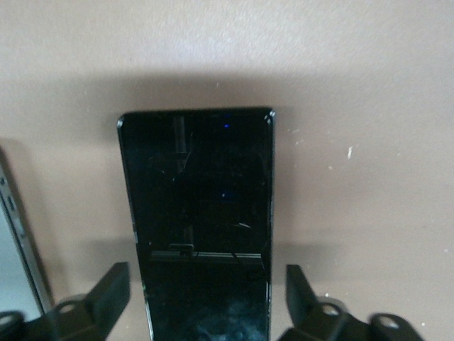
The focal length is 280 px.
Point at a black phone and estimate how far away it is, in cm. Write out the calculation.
Position in the image: (198, 199)
Opposite edges: (133, 224), (272, 224)
Apparent size = 272 - 133 = 139 px
True size ≈ 6.8 cm
Distance = focal length × true size / apparent size = 280 × 6.8 / 139 = 13.7 cm
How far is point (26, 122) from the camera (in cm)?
13.0
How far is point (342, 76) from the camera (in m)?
0.12
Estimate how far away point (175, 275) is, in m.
0.14
